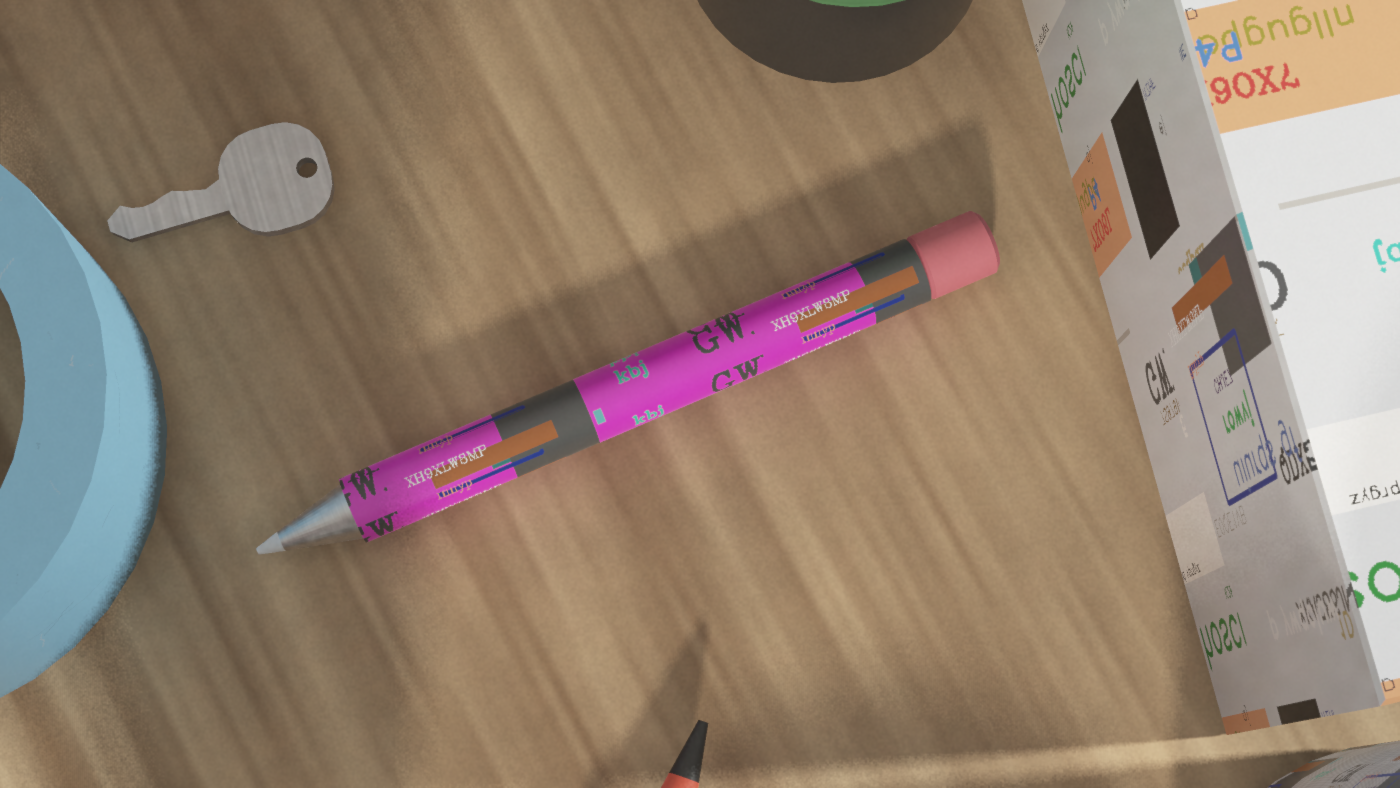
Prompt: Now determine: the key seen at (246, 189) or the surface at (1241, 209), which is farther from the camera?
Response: The key seen at (246, 189).

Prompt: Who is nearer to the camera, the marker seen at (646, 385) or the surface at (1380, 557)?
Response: The surface at (1380, 557).

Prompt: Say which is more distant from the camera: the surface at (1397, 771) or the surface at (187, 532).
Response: The surface at (187, 532).

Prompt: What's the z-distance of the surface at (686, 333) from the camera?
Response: ~41.0 centimeters.

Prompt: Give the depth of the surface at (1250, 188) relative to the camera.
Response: ~33.7 centimeters.

